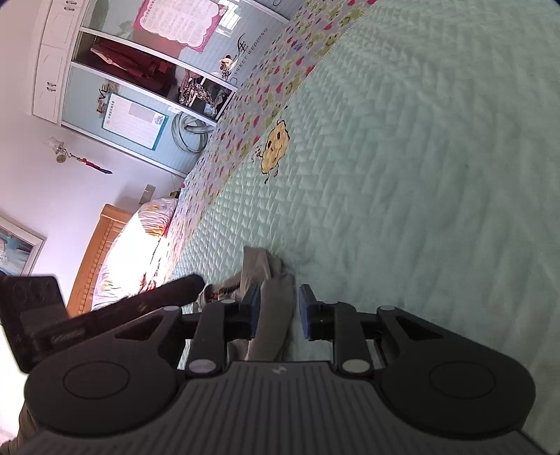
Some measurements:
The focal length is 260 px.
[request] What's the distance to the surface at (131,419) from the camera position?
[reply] 3.6 centimeters
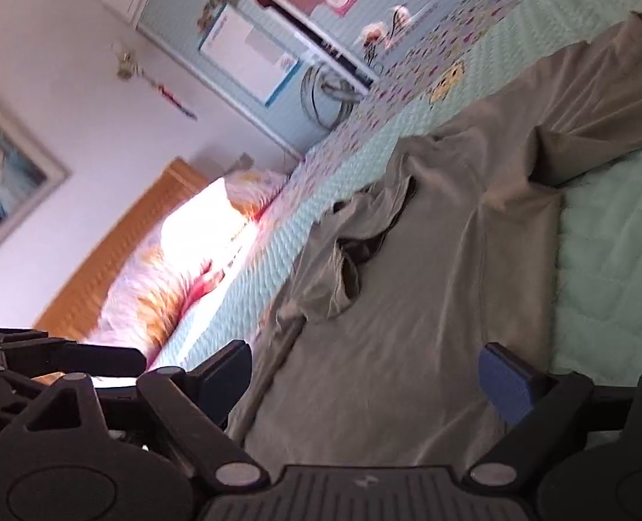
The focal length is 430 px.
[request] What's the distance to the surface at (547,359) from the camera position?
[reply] 13.1 centimeters
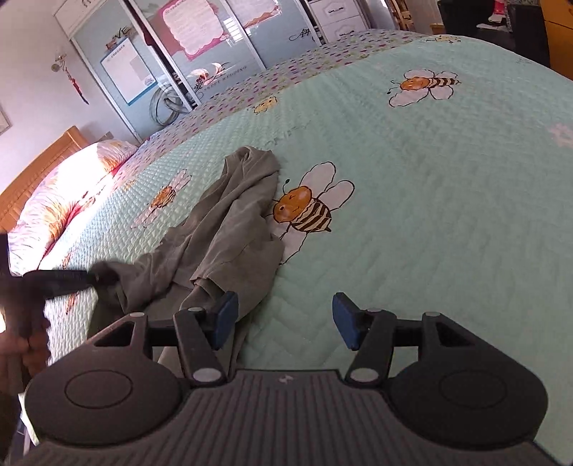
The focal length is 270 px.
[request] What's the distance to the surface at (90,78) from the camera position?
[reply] 176.7 centimeters
